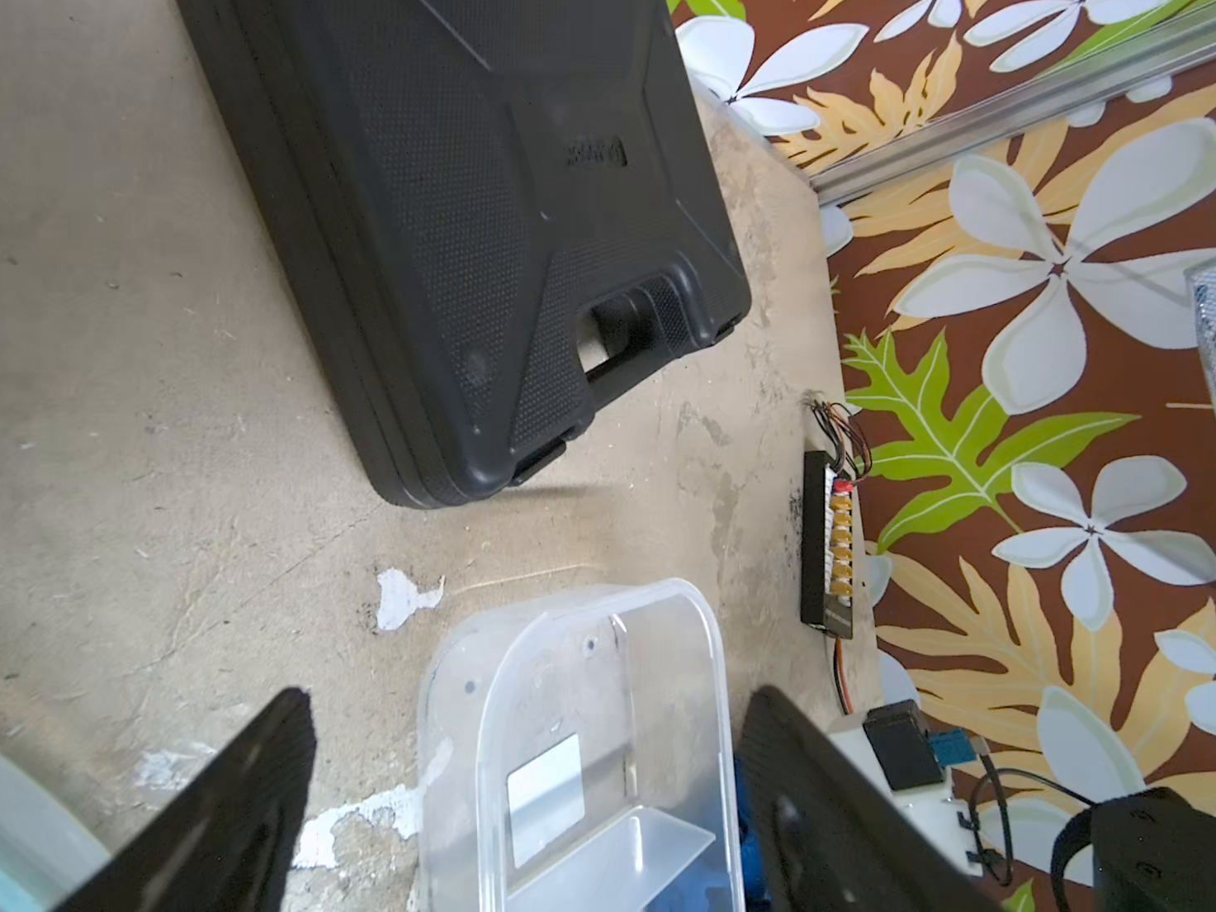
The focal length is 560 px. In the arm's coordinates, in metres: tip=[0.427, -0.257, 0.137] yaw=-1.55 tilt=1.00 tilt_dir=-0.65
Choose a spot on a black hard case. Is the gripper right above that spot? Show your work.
Black hard case: at (447, 77)
Where the gripper would land: (278, 647)
Gap right in the image: about 0.008 m
Gap up in the image: about 0.166 m
Image right, in the arm's axes = (cos(yaw), sin(yaw)) = (cos(-1.55), sin(-1.55)) = (0.021, -1.000)
Image up, in the arm's axes = (-sin(yaw), cos(yaw)) = (1.000, 0.021)
Move = gap right * image right + gap up * image up = 0.008 * (0.021, -1.000) + 0.166 * (1.000, 0.021) = (0.166, -0.005) m
Goal = tip + move = (0.427, -0.257) + (0.166, -0.005) = (0.593, -0.262) m
Distance to move = sqrt(0.166^2 + (-0.005)^2) = 0.166 m
Lined up (within 0.02 m)? 0.166 >= 0.02, so no
